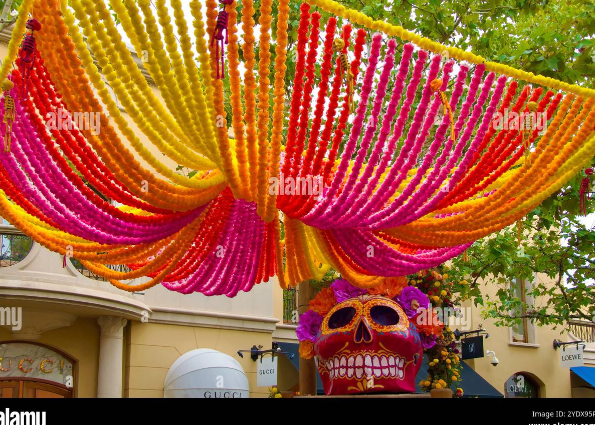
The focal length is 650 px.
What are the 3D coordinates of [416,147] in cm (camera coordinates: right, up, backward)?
(68, 37, -370)

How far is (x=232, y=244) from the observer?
439 cm

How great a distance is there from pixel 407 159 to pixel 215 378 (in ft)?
33.1

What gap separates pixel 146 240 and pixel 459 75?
2126mm

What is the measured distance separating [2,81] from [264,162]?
4.55 ft

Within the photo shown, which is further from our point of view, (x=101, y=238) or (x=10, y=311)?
(x=10, y=311)

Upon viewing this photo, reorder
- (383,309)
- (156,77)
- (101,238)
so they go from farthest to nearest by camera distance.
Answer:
(383,309) > (101,238) > (156,77)

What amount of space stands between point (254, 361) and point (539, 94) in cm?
1194

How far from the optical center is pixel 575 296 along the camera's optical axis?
11.3 m

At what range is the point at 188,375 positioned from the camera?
43.0ft

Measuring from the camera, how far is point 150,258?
492cm

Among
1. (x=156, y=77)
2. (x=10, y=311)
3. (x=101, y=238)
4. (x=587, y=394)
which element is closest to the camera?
(x=156, y=77)

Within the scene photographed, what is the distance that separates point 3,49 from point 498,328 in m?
14.4

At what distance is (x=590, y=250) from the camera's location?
1003 centimetres

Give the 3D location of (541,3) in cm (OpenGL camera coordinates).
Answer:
(279, 240, -743)

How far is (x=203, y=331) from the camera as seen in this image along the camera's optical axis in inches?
569

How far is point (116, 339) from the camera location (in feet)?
42.2

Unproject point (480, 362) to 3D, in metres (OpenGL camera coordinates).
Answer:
(4.98, -4.09, -17.67)

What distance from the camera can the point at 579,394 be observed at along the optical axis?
2009cm

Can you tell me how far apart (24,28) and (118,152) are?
0.75 m

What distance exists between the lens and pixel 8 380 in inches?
457

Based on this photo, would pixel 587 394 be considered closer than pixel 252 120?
No
